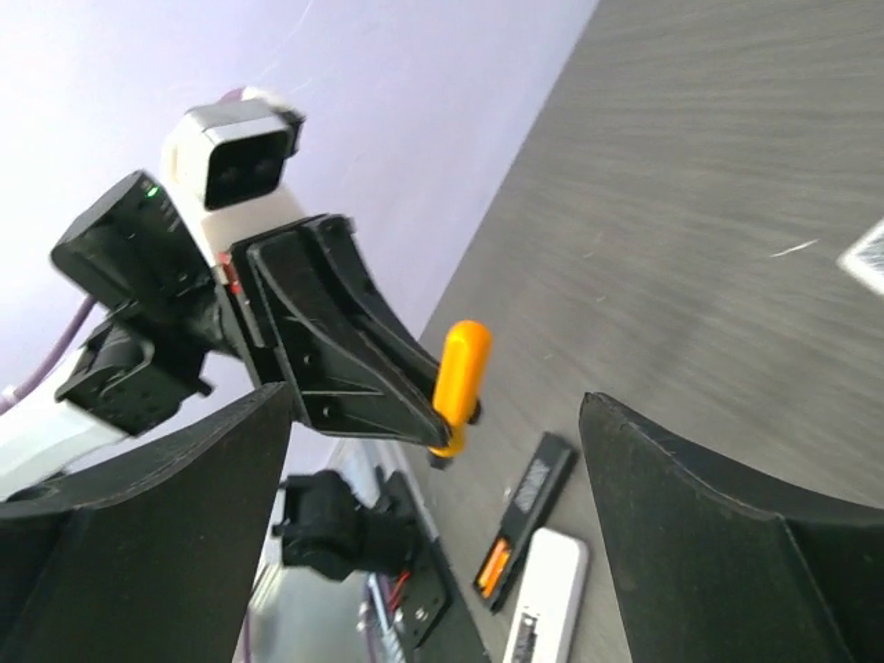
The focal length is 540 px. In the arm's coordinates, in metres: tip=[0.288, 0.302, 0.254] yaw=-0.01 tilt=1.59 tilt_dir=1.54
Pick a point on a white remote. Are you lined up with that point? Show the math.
White remote: pixel (554, 576)
Where the gripper would land if lowered vertically: (857, 564)
Gap right in the image ≈ -0.185 m
Gap up in the image ≈ 0.039 m (measured parallel to the ground, though from here the point appears below the landing spot)
Image right, in the arm's axes = (cos(yaw), sin(yaw)) = (cos(-0.01), sin(-0.01)) = (1.000, -0.010)
Image up, in the arm's axes = (-sin(yaw), cos(yaw)) = (0.010, 1.000)
Move = gap right × image right + gap up × image up = -0.185 × (1.000, -0.010) + 0.039 × (0.010, 1.000) = (-0.185, 0.041) m
New position = tip + move = (0.288, 0.302) + (-0.185, 0.041) = (0.103, 0.343) m
Distance to move = √((-0.185)² + 0.041²) = 0.189 m
Lined up (within 0.02 m)? 0.189 ≥ 0.02, so no
